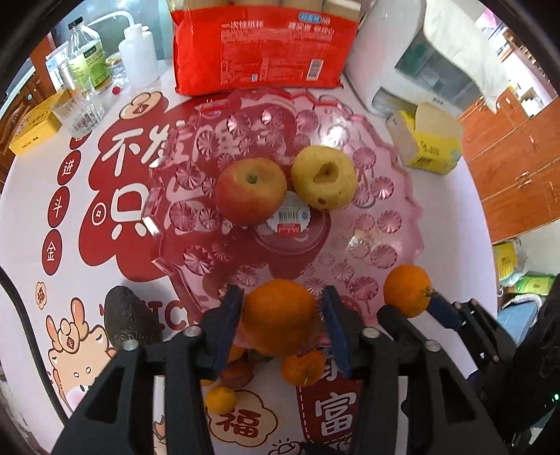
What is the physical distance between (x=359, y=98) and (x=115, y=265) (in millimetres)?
466

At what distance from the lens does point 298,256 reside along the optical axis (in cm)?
23.5

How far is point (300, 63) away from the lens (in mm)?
252

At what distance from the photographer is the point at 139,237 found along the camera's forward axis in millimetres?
206

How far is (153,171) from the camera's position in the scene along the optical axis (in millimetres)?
156

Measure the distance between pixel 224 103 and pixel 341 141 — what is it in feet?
0.482

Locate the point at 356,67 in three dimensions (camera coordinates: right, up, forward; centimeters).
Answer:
(14.4, 31.6, 28.7)

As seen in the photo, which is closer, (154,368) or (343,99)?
(154,368)

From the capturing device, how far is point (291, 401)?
19.1 cm

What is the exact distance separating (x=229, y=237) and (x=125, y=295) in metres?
0.121

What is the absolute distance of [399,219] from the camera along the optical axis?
0.697 feet

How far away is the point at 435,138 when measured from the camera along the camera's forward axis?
27.1cm

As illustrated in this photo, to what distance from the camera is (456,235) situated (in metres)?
0.305

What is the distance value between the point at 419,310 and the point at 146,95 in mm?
458

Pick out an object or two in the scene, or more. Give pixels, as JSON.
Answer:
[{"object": "printed tablecloth", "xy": [244, 425]}]

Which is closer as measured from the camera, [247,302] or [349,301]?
[247,302]

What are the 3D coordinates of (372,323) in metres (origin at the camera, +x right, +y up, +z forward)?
(0.081, -0.074, 0.162)

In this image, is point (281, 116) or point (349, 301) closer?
point (349, 301)
